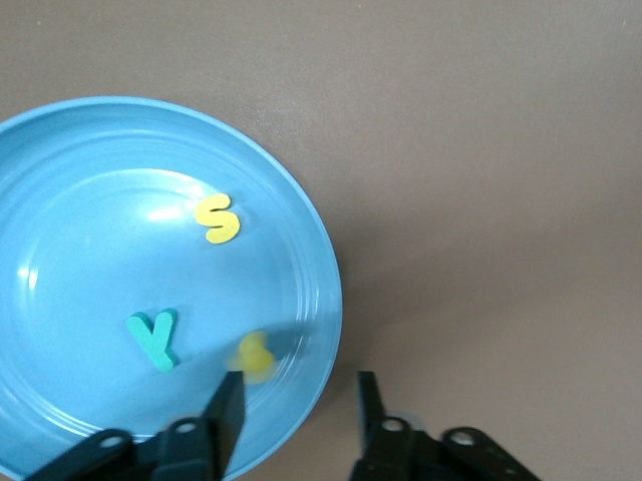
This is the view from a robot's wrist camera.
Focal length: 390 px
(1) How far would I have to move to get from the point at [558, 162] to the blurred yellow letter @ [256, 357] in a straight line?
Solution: About 0.203 m.
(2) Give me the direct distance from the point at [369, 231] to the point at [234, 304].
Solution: About 0.082 m.
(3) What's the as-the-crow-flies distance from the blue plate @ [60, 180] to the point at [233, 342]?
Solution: About 0.116 m.
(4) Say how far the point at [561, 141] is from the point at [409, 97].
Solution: About 0.093 m.
